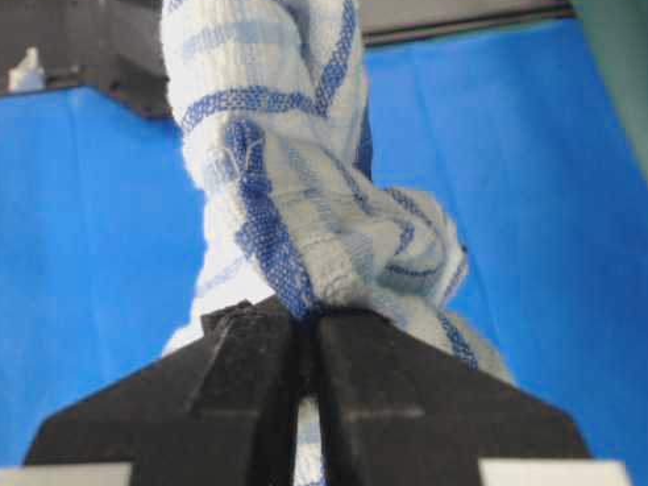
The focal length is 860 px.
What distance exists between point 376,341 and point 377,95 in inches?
19.65

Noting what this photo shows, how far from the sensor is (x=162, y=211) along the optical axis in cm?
57.1

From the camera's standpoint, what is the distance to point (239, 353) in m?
0.109

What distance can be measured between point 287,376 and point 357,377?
2.3cm

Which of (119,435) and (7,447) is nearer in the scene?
(119,435)

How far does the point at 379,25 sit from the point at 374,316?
1.718ft

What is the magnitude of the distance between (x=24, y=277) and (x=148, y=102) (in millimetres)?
148

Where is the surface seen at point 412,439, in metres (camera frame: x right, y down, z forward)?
(0.008, 0.019, 0.081)

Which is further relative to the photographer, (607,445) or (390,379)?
(607,445)

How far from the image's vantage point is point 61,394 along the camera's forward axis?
0.510 m

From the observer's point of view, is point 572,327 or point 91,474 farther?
point 572,327

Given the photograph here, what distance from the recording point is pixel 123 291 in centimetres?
54.1

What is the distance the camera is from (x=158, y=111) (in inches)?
23.32

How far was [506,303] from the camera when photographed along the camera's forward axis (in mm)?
533

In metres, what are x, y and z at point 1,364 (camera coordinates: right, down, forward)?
(-0.197, 0.074, 0.517)

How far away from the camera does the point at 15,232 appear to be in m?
0.557

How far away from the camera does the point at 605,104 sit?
60.0 centimetres

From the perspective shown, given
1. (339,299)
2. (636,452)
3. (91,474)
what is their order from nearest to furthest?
(91,474), (339,299), (636,452)

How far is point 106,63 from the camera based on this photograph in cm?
60.8

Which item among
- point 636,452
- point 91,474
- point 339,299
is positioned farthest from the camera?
point 636,452

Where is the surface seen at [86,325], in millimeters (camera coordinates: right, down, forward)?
(-148, 52, 529)

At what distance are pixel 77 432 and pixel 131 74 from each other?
0.553m

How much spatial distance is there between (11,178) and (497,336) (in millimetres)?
337
